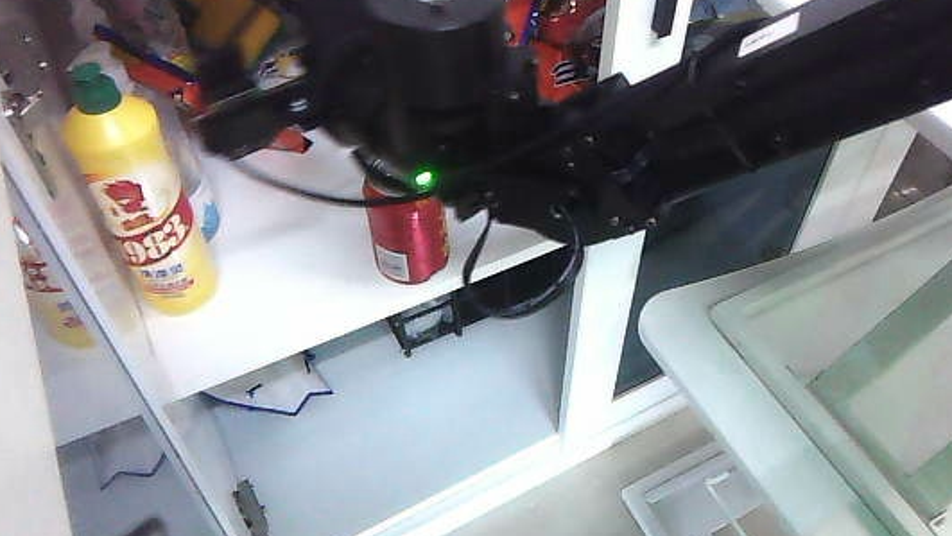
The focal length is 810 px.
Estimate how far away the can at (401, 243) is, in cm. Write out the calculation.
True size ~ 6.2 cm
Opposite edges: (374, 248), (447, 236)
Size in the image = sqrt((447 - 374)**2 + (248 - 236)**2) = 74 px
Distance = focal length * true size / size in the image = 810 * 6.2 / 74 = 67.9 cm
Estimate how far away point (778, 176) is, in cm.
88.6
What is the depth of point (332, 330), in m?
0.694
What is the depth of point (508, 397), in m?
1.118
